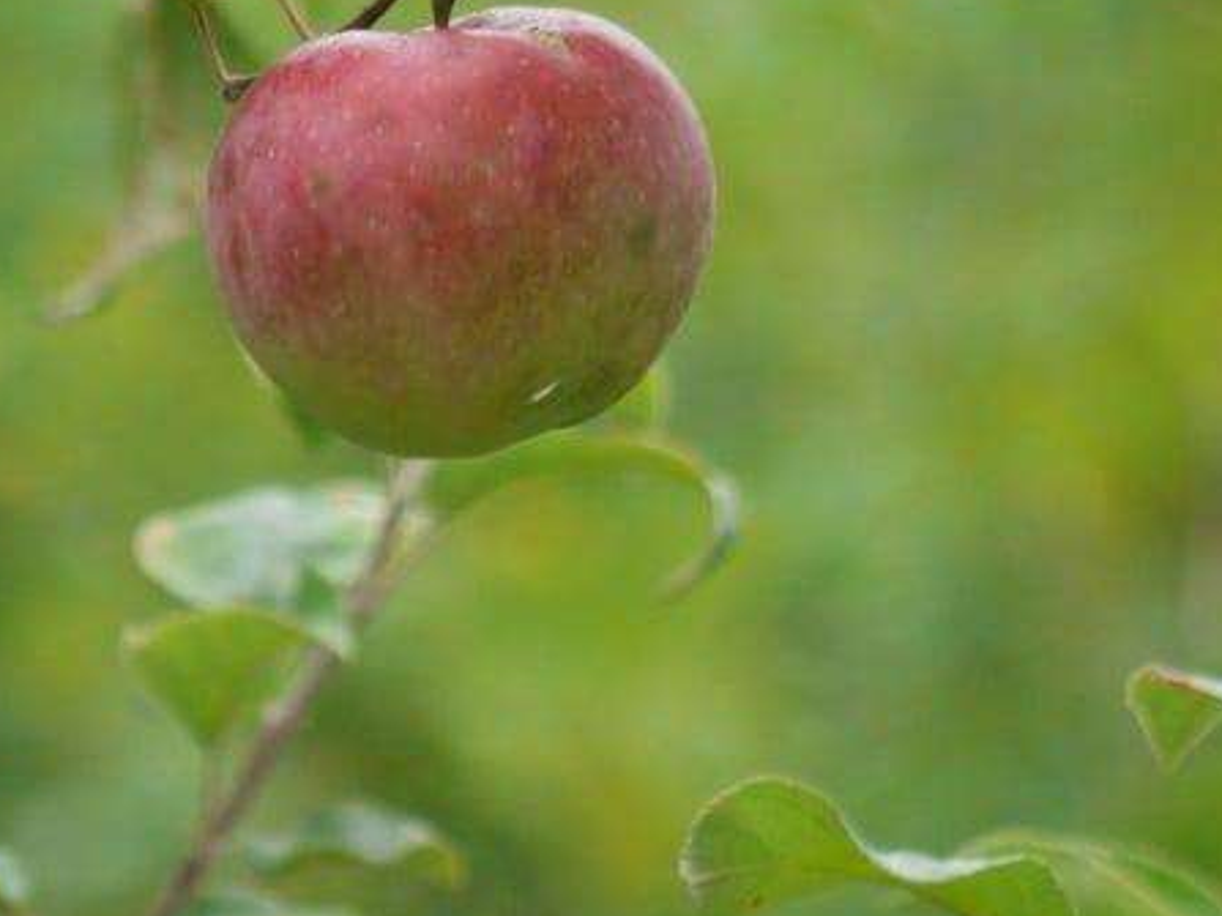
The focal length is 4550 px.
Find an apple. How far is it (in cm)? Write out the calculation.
Pixel: (460, 222)
Edge pixels: (220, 280), (712, 173)
Span in pixels = sqrt((712 - 220)^2 + (280 - 173)^2) = 504 px
Real span: about 7.1 cm
Distance = focal length * real span / span in pixels = 4550 * 7.1 / 504 = 64.1 cm
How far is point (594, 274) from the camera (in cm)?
64.4
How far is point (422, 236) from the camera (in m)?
0.635
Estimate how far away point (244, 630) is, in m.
0.846
